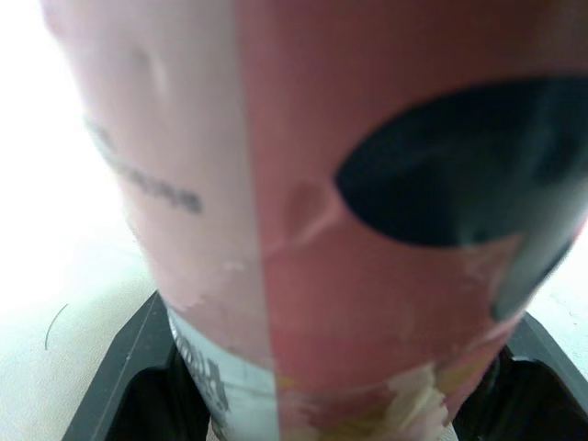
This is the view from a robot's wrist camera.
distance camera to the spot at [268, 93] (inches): 1.6
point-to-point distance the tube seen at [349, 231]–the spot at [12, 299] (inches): 4.0
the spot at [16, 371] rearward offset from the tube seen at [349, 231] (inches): 1.5
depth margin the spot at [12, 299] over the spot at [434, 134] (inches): 2.2
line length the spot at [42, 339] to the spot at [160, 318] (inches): 1.9
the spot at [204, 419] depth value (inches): 2.8
